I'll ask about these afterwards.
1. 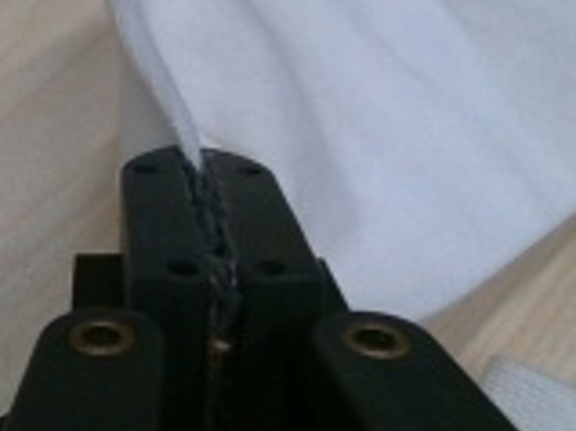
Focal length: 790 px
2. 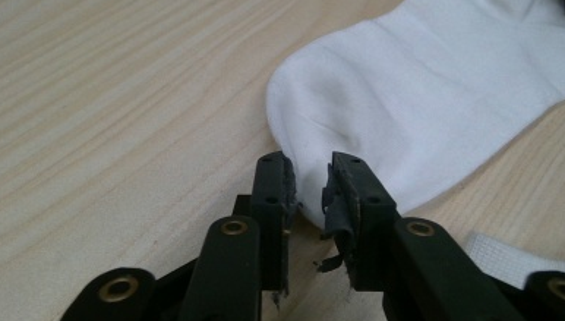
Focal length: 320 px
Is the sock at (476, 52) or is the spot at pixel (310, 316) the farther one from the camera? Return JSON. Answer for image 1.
{"estimate": "sock at (476, 52)"}
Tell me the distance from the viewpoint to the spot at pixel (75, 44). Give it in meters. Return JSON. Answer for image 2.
{"estimate_m": 0.141}
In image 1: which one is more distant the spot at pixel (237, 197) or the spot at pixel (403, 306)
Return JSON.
{"estimate": "spot at pixel (403, 306)"}
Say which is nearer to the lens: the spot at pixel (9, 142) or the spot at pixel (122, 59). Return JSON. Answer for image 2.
{"estimate": "spot at pixel (9, 142)"}
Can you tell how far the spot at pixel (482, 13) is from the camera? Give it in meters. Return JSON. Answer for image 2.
{"estimate_m": 0.162}
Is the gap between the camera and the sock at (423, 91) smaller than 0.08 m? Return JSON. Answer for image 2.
{"estimate": false}
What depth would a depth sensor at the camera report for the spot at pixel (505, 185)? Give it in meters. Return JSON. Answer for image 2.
{"estimate_m": 0.122}
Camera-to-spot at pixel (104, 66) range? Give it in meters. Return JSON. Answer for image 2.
{"estimate_m": 0.137}
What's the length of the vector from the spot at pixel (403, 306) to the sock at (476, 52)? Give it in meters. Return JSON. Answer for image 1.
{"estimate_m": 0.066}
